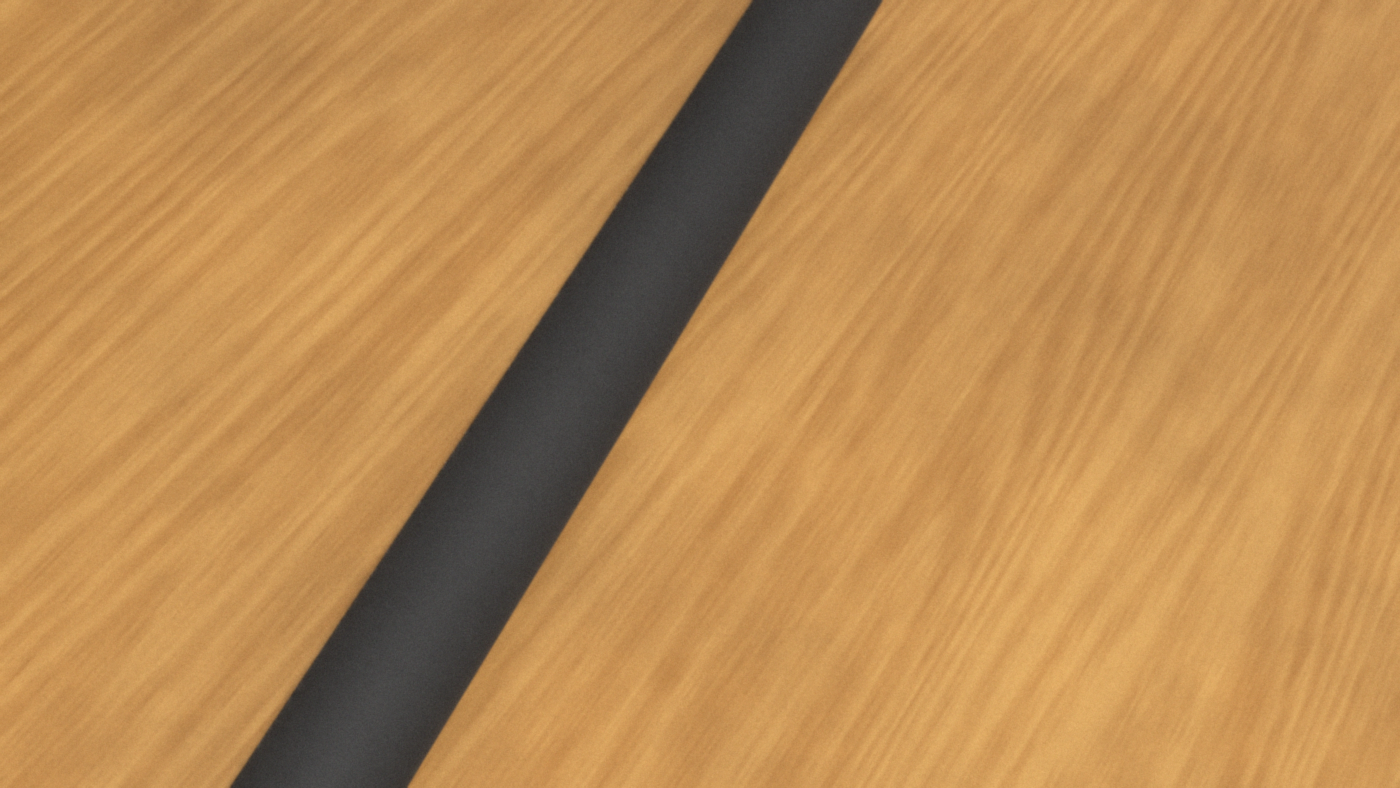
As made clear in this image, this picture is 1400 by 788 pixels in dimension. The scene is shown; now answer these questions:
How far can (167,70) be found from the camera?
1.983ft

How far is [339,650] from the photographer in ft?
1.638

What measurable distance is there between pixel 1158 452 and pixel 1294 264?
0.264ft

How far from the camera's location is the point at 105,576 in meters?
0.520

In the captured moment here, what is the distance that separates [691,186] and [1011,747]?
0.423 feet

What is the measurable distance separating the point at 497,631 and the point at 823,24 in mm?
184

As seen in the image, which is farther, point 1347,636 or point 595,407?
point 1347,636

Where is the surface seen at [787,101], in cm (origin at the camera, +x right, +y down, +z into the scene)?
(1.8, -6.2, 62.5)

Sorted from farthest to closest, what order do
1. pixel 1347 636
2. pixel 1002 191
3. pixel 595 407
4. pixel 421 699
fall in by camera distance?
pixel 1002 191, pixel 1347 636, pixel 595 407, pixel 421 699

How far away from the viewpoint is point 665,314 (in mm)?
575

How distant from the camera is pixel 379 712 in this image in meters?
0.490

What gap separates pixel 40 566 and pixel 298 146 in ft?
0.402

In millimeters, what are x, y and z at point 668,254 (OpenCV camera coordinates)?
(-6, -27, 581)

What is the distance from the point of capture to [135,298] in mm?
563

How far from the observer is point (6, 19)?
23.56 inches

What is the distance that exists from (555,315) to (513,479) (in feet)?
0.155

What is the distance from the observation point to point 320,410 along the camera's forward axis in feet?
1.838

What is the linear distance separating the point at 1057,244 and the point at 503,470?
18.0cm

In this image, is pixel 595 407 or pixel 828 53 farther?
pixel 828 53

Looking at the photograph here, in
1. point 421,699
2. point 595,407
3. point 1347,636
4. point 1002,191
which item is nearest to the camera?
point 421,699

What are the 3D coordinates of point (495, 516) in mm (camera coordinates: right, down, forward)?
(-36, 22, 524)

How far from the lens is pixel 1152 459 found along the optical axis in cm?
62.7

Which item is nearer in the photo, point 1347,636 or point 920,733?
point 920,733
